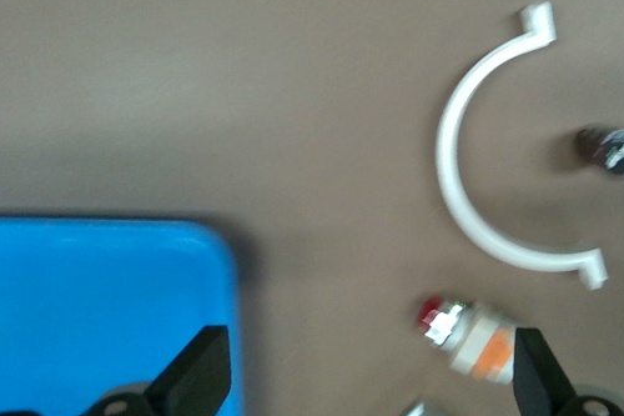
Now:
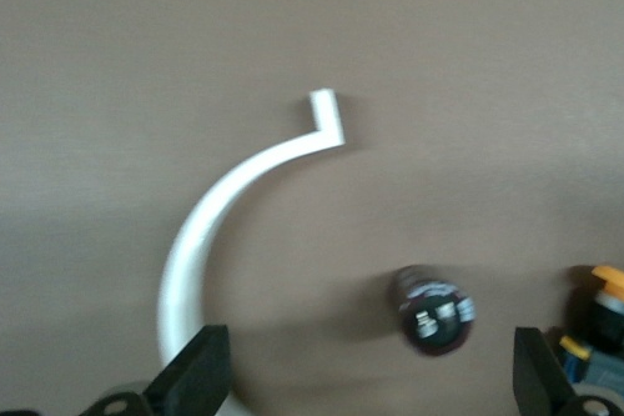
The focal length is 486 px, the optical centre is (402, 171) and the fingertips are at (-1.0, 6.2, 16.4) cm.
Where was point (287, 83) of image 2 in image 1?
out of view
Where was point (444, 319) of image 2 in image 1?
out of view
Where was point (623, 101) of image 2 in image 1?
out of view
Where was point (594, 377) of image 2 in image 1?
out of view
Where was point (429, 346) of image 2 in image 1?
[613, 174]
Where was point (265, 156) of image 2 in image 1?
[502, 52]
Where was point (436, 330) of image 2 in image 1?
[619, 161]
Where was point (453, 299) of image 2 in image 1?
out of view
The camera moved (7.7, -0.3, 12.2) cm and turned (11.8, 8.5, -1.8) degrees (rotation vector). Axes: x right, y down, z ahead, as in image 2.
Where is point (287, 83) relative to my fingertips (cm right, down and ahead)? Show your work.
In image 1: out of view, so can't triangulate
Estimated depth: about 22.8 cm
Right of the camera = (x - centre x) * depth / focal length = (287 - 402) * 22.8 / 486 = -5.4 cm
Down from the camera = (y - centre y) * depth / focal length = (83 - 171) * 22.8 / 486 = -4.1 cm
From the fingertips = (right, down, depth) - fingertips = (-5.4, -4.1, 22.8) - (-1.0, 6.2, 16.4) = (-4.4, -10.3, 6.4) cm
Is that point where the fingertips would close? no
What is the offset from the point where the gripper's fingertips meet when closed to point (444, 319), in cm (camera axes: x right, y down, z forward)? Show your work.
In image 1: out of view, so can't triangulate
Estimated depth: about 18.8 cm
Right of the camera = (x - centre x) * depth / focal length = (444 - 402) * 18.8 / 486 = 1.6 cm
Down from the camera = (y - centre y) * depth / focal length = (319 - 171) * 18.8 / 486 = 5.7 cm
From the fingertips = (right, down, depth) - fingertips = (1.6, 5.7, 18.8) - (-1.0, 6.2, 16.4) = (2.6, -0.5, 2.4) cm
Is that point where the fingertips would close? no
